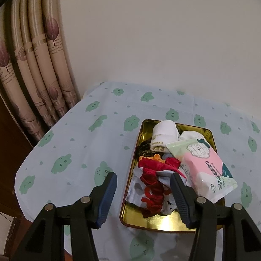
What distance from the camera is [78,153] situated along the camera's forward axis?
306 millimetres

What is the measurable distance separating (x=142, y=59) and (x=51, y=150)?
467mm

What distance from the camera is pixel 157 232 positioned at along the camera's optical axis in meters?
0.172

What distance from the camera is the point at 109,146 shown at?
0.322 metres

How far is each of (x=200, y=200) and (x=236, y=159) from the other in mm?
319

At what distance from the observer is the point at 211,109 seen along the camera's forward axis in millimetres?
414

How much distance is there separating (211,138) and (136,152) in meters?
0.184

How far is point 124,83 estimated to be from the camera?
0.574 metres

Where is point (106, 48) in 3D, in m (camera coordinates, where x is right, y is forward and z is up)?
(-0.116, 0.498, 0.373)

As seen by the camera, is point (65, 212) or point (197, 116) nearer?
point (65, 212)

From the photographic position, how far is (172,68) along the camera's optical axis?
0.450 m

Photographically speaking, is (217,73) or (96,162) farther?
(217,73)

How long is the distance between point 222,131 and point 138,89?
363 mm

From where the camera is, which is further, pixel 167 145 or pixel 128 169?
pixel 128 169

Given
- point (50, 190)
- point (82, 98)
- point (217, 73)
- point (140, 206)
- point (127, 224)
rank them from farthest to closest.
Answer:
1. point (82, 98)
2. point (217, 73)
3. point (50, 190)
4. point (140, 206)
5. point (127, 224)

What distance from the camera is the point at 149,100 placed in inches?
18.34

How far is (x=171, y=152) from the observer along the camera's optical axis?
226 mm

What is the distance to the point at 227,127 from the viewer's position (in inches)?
13.85

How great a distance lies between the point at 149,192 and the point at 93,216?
5.36 inches

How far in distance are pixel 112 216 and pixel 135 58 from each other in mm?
546

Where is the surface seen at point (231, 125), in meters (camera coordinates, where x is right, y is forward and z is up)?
(0.354, 0.357, 0.026)

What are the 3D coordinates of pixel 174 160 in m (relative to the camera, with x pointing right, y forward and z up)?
(0.064, 0.179, -0.044)

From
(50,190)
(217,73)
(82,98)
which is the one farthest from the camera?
(82,98)
